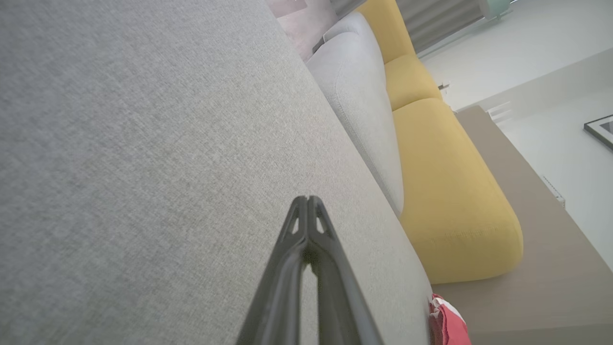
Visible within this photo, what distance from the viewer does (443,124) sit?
1.265 meters

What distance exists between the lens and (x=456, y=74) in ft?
7.304

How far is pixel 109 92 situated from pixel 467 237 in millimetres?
949

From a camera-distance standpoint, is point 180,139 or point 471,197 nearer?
point 180,139

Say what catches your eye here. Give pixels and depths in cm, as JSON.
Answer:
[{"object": "garment", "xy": [448, 323], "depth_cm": 44.5}]

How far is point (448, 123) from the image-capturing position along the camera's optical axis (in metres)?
1.269

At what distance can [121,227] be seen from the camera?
0.112 meters

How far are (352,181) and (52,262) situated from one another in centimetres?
32.1

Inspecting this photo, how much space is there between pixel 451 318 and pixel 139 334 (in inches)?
21.83

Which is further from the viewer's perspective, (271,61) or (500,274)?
(500,274)

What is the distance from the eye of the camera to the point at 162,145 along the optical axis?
0.138 metres

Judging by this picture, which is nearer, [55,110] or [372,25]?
[55,110]

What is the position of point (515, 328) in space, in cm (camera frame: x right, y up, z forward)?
(70.0, -49.2, 74.3)

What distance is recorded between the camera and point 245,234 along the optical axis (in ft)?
0.552

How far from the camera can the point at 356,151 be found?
0.458m

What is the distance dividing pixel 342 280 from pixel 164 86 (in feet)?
0.526

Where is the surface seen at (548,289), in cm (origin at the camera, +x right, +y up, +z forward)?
(83.7, -37.0, 76.1)

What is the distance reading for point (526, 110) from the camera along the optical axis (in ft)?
5.473
